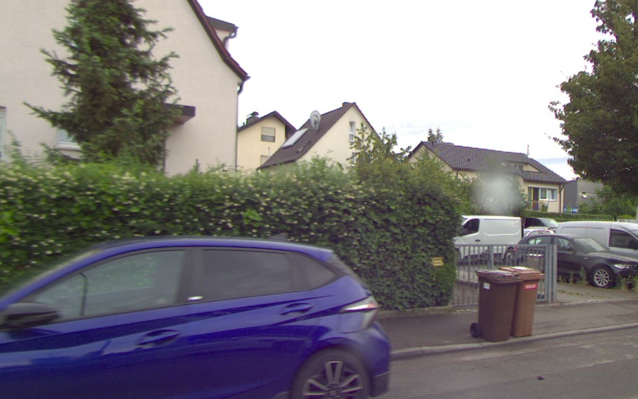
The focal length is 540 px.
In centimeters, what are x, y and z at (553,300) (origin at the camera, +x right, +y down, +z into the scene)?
(445, 184, 984)

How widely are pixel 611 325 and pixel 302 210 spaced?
5.11 m

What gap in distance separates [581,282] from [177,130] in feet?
37.9

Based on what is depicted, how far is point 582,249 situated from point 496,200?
70.5ft

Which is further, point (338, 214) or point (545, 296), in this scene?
point (545, 296)

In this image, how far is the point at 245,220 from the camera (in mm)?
7585

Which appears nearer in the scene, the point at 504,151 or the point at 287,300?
the point at 287,300

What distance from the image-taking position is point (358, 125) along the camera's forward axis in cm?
3496

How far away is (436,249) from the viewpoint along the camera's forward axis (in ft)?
29.5

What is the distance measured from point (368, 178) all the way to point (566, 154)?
8136 mm

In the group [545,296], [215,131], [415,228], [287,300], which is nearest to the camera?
[287,300]

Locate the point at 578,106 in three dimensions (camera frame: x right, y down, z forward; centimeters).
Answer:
(739, -257, 1484)

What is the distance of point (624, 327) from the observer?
7.89 metres

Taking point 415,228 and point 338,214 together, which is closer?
point 338,214

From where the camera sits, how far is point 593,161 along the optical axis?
13.8 m

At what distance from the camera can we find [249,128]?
55.1 meters

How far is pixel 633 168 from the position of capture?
13.4m

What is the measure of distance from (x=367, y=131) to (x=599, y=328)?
2687cm

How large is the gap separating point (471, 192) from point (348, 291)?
34256 mm

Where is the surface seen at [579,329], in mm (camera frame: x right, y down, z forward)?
(3934, 1894, 7774)

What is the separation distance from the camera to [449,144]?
5188 centimetres

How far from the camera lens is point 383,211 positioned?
8514 mm

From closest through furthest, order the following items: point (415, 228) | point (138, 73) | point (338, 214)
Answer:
point (338, 214) < point (415, 228) < point (138, 73)
